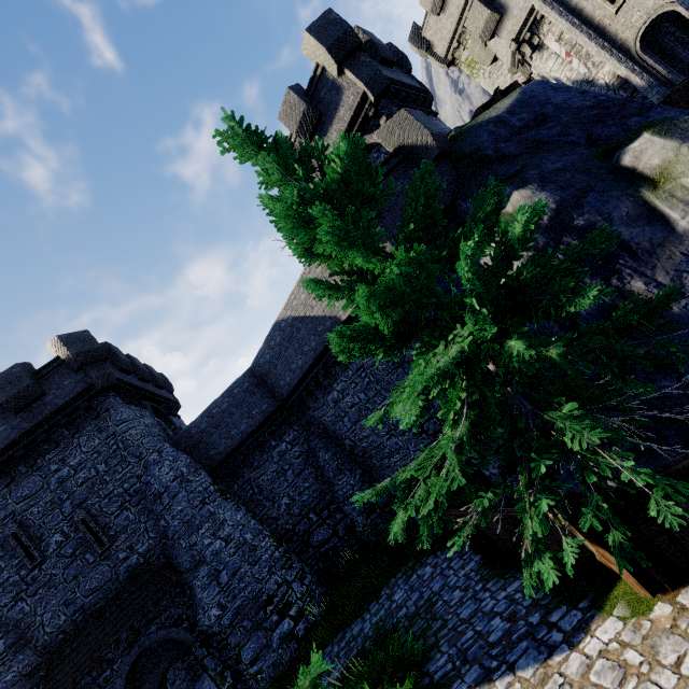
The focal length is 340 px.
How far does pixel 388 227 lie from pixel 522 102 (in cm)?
615

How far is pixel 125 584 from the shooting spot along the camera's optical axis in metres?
14.4

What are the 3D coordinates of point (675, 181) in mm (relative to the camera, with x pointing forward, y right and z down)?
(7516, 7222, -3558)

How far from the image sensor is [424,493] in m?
4.44

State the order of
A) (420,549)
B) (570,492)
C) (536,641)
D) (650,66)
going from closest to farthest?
(570,492) < (536,641) < (420,549) < (650,66)

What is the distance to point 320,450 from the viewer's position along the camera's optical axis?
17.5 meters

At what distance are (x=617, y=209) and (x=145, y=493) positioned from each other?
19560 mm

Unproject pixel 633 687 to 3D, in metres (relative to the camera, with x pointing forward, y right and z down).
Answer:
(3.46, 2.91, 3.45)

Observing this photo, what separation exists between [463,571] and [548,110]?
14.1 meters

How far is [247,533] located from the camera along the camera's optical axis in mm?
15102

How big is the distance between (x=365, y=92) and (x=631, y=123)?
29.3 feet

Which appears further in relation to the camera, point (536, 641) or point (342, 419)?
point (342, 419)

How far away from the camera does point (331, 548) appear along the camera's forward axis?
17516 millimetres

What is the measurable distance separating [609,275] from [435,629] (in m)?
8.75

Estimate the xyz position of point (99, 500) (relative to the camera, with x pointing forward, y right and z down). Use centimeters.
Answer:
(1515, -1077, 684)

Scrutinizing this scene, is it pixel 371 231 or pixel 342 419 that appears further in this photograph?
pixel 342 419

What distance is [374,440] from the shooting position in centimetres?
1596

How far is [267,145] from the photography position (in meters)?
6.96

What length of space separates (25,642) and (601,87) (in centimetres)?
3742

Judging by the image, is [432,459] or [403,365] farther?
[403,365]

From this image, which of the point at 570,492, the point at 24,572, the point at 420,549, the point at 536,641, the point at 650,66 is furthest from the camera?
the point at 650,66

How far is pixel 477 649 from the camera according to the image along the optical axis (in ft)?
18.5

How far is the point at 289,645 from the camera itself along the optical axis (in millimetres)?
13406
